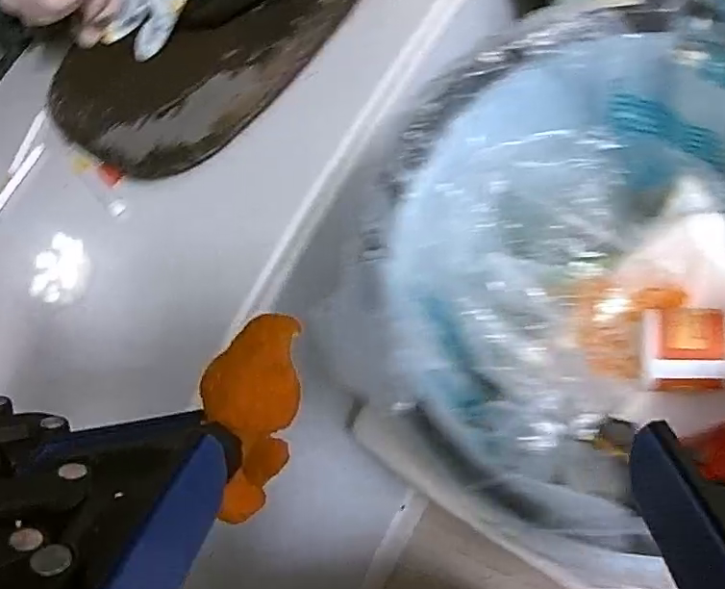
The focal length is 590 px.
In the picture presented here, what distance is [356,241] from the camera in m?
0.24

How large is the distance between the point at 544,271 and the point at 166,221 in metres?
0.31

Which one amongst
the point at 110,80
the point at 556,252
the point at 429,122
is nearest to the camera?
the point at 429,122

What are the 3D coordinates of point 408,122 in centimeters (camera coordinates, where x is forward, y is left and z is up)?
(25.3, -1.9, 7.6)

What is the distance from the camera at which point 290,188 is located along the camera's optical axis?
41.1cm

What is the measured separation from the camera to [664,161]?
0.833ft

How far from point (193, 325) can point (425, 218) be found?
8.57 inches

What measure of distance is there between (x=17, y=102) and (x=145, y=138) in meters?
0.45

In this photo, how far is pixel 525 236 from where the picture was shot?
27.0cm

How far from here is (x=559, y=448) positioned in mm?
203

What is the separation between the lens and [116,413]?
15.44 inches

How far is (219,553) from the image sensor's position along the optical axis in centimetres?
45.3

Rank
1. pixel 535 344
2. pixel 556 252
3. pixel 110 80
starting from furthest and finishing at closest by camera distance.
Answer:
pixel 110 80
pixel 556 252
pixel 535 344

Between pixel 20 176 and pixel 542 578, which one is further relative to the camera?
pixel 542 578

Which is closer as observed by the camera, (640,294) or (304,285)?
(640,294)

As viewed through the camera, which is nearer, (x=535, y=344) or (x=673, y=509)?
(x=673, y=509)

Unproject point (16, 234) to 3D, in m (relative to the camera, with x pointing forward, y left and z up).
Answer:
(0.559, 0.378, 0.063)

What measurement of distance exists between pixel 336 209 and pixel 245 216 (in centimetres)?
6.6

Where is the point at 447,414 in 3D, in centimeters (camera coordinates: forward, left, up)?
(19.3, -2.8, -4.0)

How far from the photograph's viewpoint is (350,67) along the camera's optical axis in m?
0.45

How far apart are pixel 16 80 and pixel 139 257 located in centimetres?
58.4

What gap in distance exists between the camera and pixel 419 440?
0.19 metres

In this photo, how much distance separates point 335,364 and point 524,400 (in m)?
0.07
